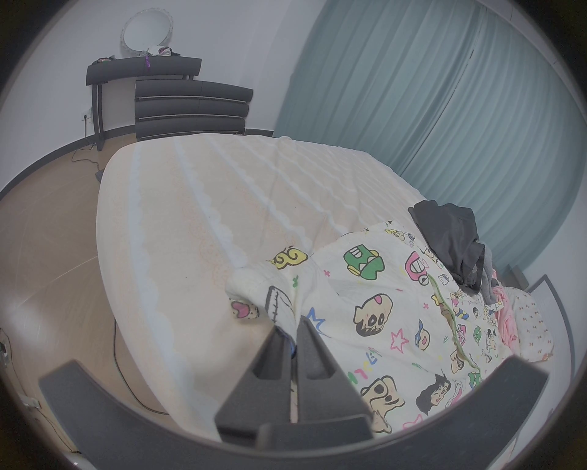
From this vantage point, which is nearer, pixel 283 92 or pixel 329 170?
pixel 329 170

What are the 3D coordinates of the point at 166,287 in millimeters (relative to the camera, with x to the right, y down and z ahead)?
(-94, 39, 96)

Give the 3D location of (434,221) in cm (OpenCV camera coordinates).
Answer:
(40.2, -3.8, 35.3)

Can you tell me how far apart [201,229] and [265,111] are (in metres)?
2.195

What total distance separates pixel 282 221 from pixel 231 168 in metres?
0.138

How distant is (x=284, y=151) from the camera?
0.397 meters

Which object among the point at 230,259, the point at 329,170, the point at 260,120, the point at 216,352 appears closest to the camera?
the point at 216,352

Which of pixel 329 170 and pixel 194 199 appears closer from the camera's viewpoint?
pixel 194 199

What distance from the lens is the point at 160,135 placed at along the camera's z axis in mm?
1030

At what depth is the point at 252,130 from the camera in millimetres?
1794

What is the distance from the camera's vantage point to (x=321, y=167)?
0.408 metres

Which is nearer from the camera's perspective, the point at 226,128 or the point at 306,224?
the point at 306,224

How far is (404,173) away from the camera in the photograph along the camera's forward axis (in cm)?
121.7

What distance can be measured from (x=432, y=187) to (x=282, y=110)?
6.487 ft

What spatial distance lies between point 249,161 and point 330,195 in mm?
170

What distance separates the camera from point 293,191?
25.7 cm

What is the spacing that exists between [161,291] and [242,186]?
6.56 inches

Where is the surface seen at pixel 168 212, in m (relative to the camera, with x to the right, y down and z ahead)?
(-0.128, -0.023, 0.139)

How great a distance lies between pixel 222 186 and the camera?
0.652 ft

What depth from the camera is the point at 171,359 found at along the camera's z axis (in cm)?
6.9

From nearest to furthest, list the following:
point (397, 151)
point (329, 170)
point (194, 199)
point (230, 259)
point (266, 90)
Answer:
point (230, 259) → point (194, 199) → point (329, 170) → point (397, 151) → point (266, 90)

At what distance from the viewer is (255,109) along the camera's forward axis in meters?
1.572

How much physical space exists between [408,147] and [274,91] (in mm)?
1625
